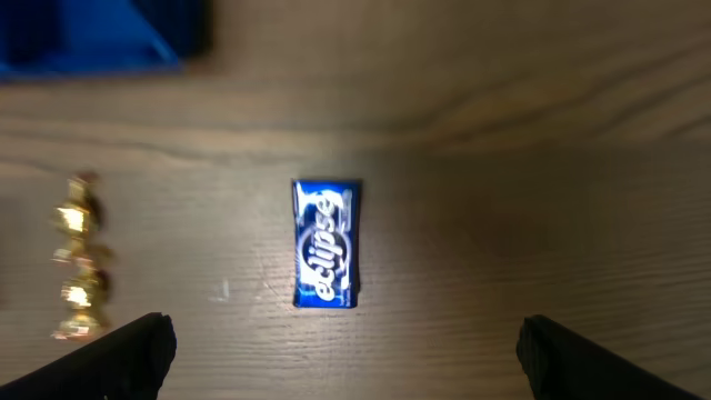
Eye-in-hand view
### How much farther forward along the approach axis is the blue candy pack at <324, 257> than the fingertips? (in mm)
99mm

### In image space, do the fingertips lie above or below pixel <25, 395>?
above

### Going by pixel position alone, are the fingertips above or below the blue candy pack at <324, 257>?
below

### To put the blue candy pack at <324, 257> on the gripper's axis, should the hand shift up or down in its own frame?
down

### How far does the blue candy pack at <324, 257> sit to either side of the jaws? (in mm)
left by 19mm

